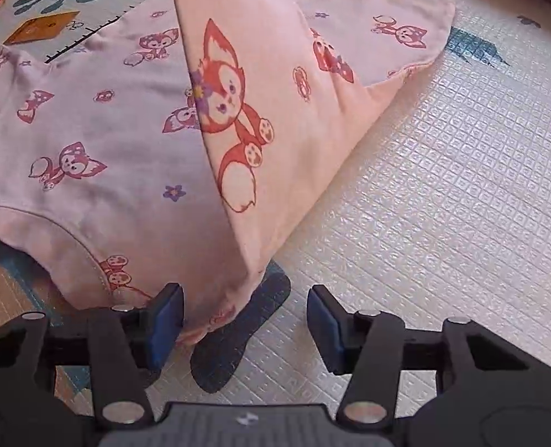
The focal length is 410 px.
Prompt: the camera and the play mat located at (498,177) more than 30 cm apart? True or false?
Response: False.

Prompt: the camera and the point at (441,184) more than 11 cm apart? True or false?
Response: True.

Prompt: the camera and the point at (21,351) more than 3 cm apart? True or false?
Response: True.

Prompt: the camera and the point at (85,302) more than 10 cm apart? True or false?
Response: True.

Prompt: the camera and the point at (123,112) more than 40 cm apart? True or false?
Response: False.

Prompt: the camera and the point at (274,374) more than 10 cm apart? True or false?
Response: True.

